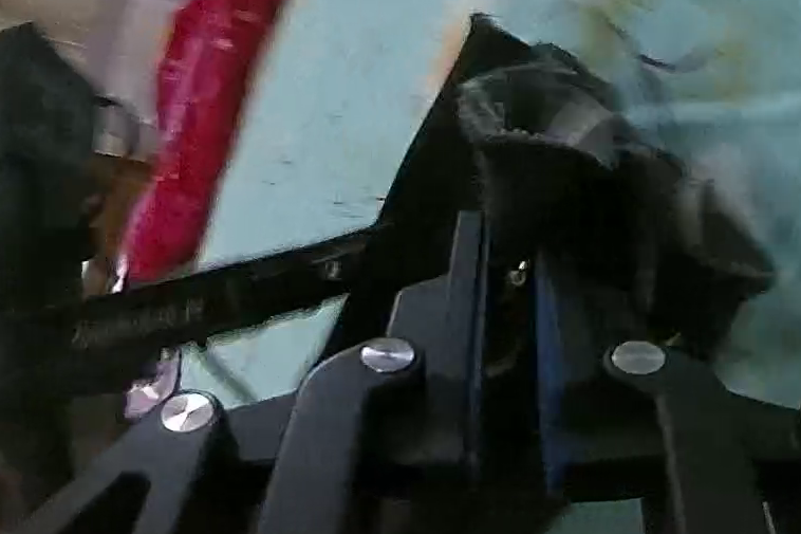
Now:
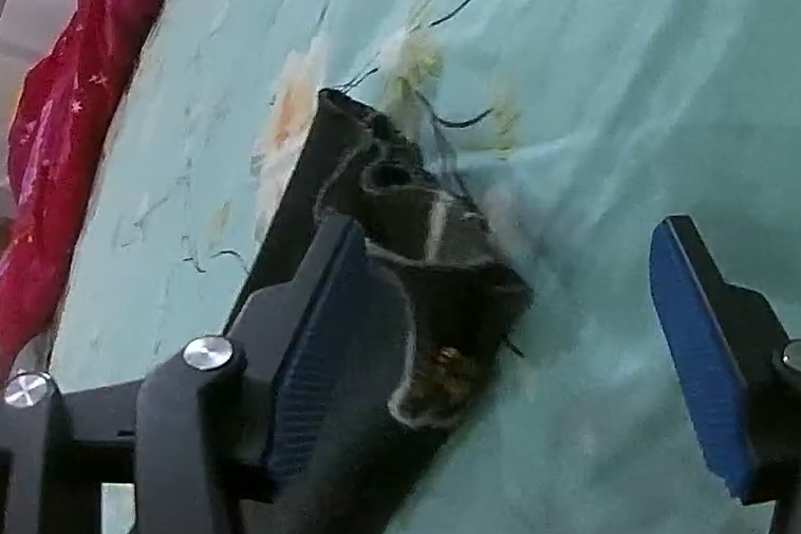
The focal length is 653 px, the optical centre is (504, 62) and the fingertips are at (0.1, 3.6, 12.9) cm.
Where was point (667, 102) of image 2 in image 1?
out of view
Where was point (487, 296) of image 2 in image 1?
[716, 280]
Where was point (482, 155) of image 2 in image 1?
[707, 106]
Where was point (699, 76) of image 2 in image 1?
out of view
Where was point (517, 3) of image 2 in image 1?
out of view
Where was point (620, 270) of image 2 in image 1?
out of view
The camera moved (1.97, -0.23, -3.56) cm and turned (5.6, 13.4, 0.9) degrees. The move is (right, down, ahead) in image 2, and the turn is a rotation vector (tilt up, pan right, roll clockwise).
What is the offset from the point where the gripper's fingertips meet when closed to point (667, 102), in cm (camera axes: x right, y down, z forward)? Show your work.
Same point in image 1: out of view, so can't triangulate
Estimated depth ≈ 15.0 cm
Right of the camera = (x - centre x) × depth / focal length = (667 - 504) × 15.0 / 653 = 3.7 cm
Down from the camera = (y - centre y) × depth / focal length = (102 - 62) × 15.0 / 653 = 0.9 cm
Offset = (right, down, depth) - fingertips = (3.7, 0.9, 15.0) - (0.1, 3.6, 12.9) = (3.6, -2.7, 2.1) cm
Would closing now pinch that exact spot? no
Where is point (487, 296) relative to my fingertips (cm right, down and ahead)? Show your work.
Same point in image 1: (716, 280)
Lens distortion: too large to triangulate
Estimated depth ≈ 15.8 cm
Right of the camera ≈ -0.4 cm
Down from the camera ≈ 5.9 cm
Offset = (right, down, depth) - fingertips = (-0.4, 5.9, 15.8) - (0.1, 3.6, 12.9) = (-0.5, 2.3, 2.9) cm
Would closing now pinch that exact spot? no
